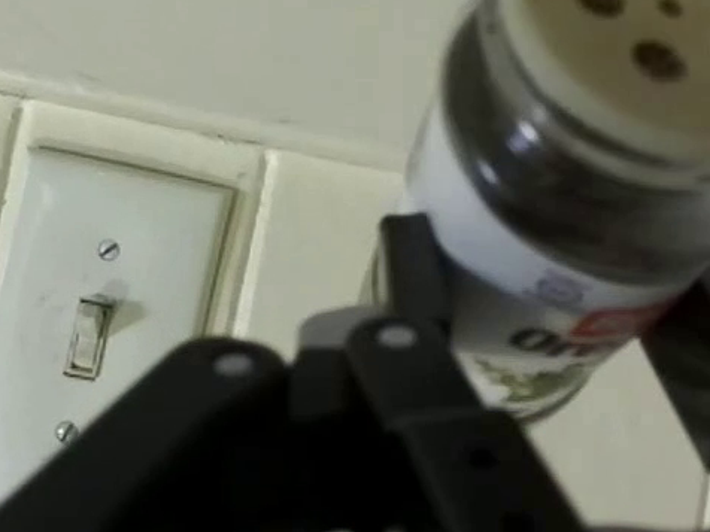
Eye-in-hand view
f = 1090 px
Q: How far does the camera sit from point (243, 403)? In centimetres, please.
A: 11.2 centimetres
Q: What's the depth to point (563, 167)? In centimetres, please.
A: 12.3 centimetres
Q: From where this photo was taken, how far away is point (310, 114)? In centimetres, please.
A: 33.5 centimetres
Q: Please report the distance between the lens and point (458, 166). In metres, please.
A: 0.138 metres
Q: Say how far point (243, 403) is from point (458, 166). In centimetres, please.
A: 4.4 centimetres
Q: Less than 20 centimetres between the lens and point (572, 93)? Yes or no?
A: Yes
